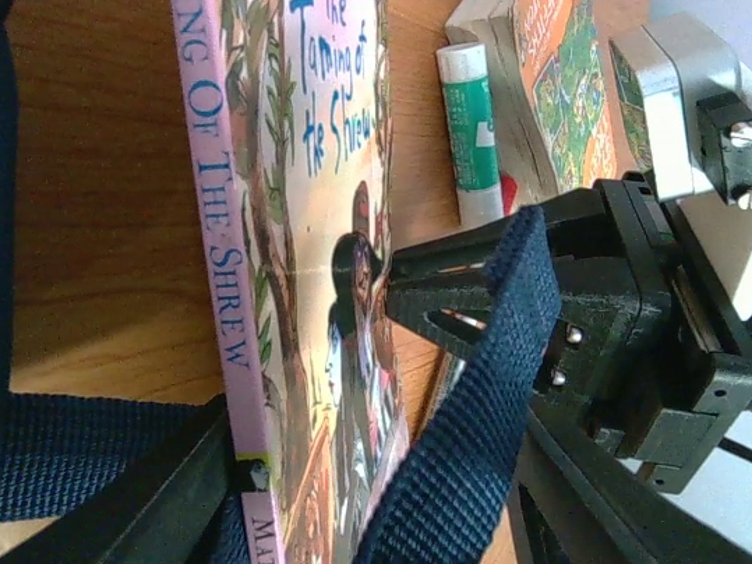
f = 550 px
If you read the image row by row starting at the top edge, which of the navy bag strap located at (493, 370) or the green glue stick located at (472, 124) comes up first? the green glue stick
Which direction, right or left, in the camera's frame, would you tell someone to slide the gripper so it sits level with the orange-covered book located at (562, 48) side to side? right
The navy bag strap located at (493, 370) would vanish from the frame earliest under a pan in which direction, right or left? left
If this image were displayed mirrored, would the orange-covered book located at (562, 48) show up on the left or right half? left
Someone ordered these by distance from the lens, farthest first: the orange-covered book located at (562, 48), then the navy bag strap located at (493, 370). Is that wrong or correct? correct
